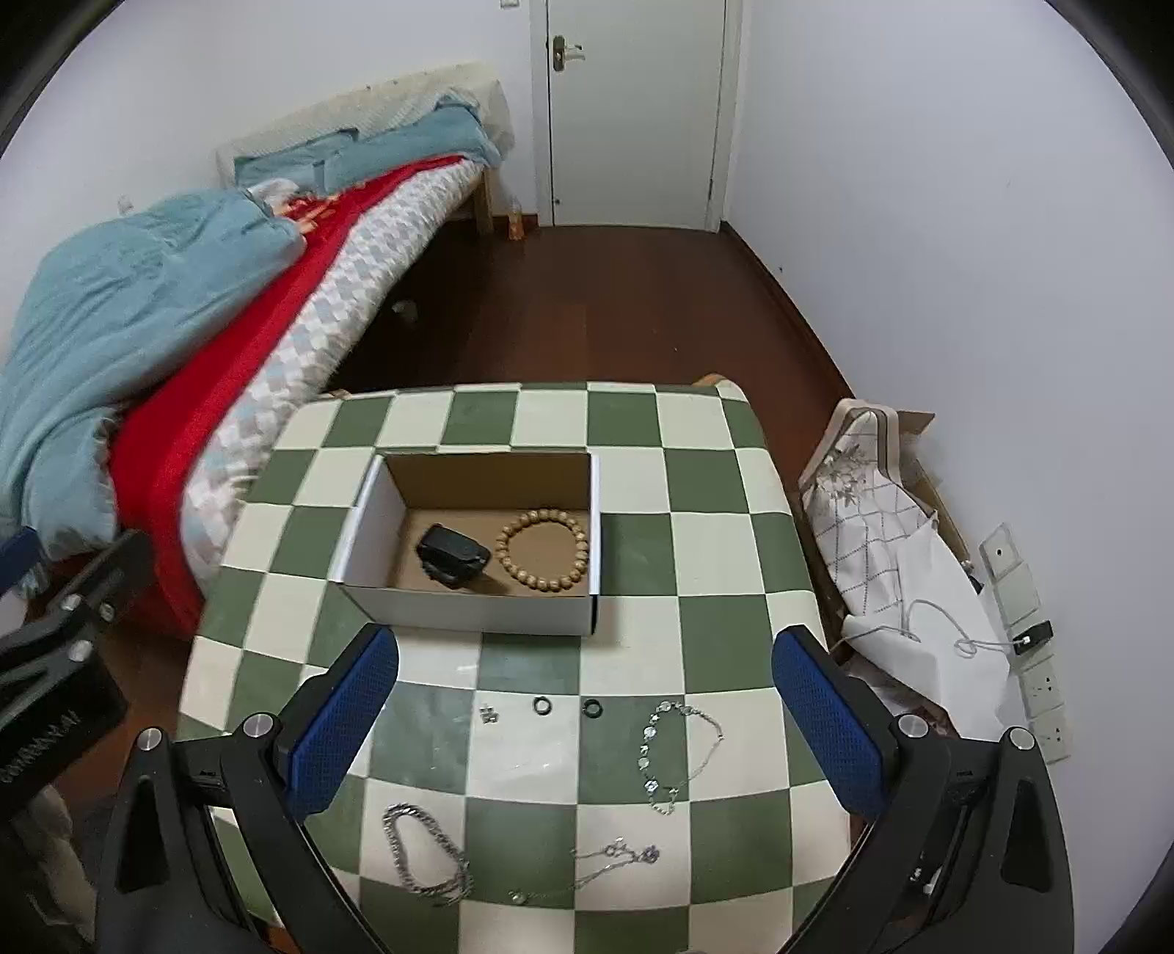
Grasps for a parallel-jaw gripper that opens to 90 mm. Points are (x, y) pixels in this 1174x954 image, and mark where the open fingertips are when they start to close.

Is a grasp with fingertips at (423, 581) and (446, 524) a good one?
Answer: Yes

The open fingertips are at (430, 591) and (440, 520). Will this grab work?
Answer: Yes

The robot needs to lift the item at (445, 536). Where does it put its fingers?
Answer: [[432, 590], [475, 529]]

